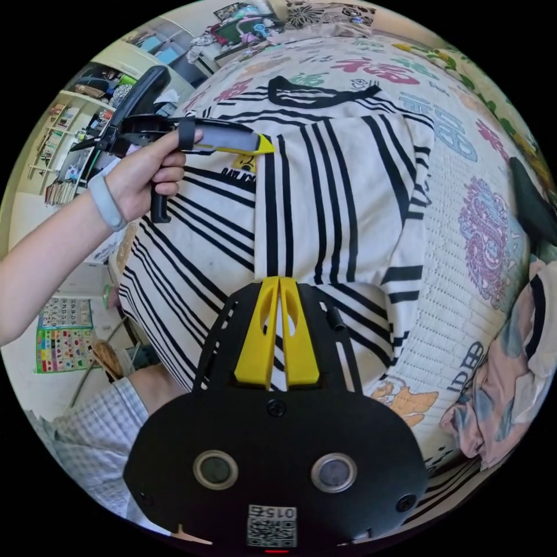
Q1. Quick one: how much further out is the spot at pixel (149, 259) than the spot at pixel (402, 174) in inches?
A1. 5.8

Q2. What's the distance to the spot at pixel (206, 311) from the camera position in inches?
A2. 7.4

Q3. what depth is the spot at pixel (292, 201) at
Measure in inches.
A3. 6.0

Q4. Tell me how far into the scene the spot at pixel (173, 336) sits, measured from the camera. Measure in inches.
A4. 8.5

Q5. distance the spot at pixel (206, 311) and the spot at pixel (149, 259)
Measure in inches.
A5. 7.4

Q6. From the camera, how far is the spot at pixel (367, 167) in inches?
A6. 4.7

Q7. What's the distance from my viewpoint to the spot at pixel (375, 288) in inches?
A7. 5.1

